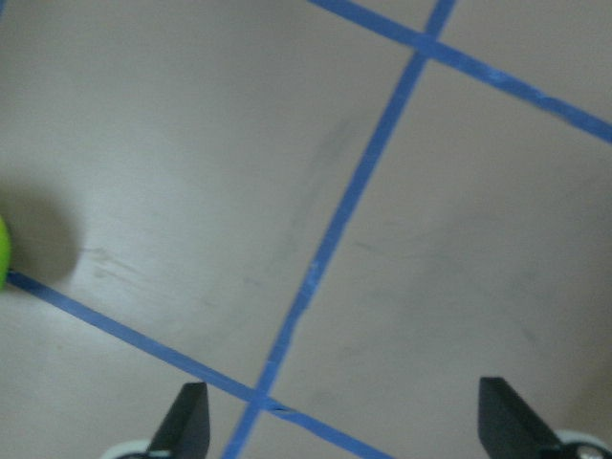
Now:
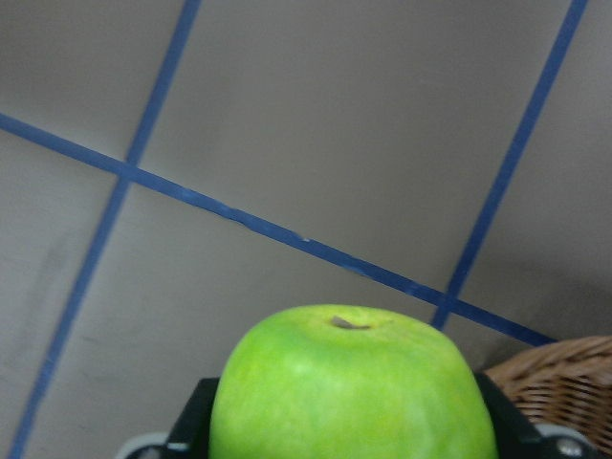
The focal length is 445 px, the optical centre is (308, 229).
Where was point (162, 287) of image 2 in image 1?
[453, 187]
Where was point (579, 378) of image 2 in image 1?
out of view
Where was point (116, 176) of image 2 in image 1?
[411, 52]
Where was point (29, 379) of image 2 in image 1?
[287, 286]
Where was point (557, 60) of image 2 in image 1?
out of view
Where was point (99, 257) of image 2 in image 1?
[383, 149]
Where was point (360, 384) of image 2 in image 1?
out of view
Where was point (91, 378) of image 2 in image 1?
[359, 289]
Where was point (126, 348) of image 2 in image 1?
[404, 257]
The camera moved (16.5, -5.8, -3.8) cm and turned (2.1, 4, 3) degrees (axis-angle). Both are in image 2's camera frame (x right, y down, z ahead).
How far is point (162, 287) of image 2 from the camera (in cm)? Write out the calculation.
In image 1: (453, 187)
Lens distortion: small
Without the rotation = (453, 187) rotated by (-2.1, -4, -3) degrees = (417, 198)
Parallax in x = 417 − 162 = 255 px
Pixels from centre = 417 − 308 = 109 px
Depth = (focal length × move right − pixels from centre × move ahead) ÷ parallax = (445 × 16.5 − 109 × (-3.8)) ÷ 255 = (7342.5 − (-414.2)) ÷ 255 = 7756.7 ÷ 255 = 30.4 cm
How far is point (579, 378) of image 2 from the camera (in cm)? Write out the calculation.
In image 1: out of view, so can't triangulate
Depth by eye ≈ 29.5 cm
